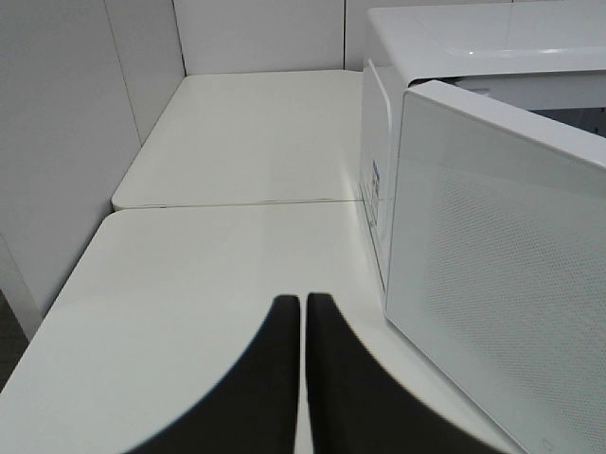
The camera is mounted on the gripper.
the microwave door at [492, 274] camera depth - 30.4 centimeters.
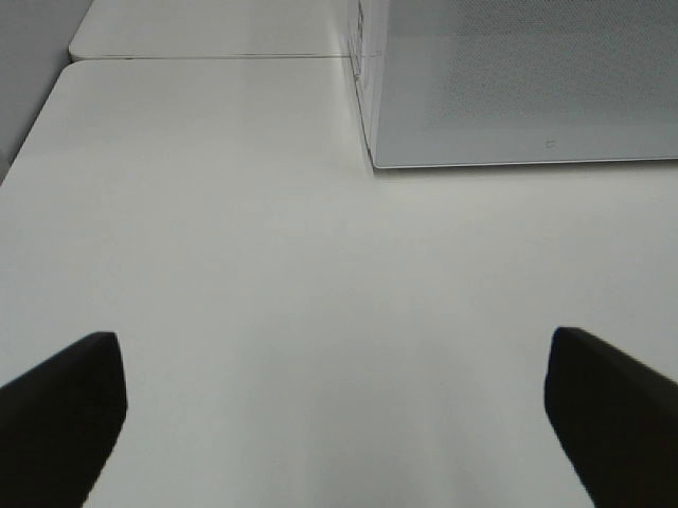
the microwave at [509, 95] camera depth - 38.0 centimeters.
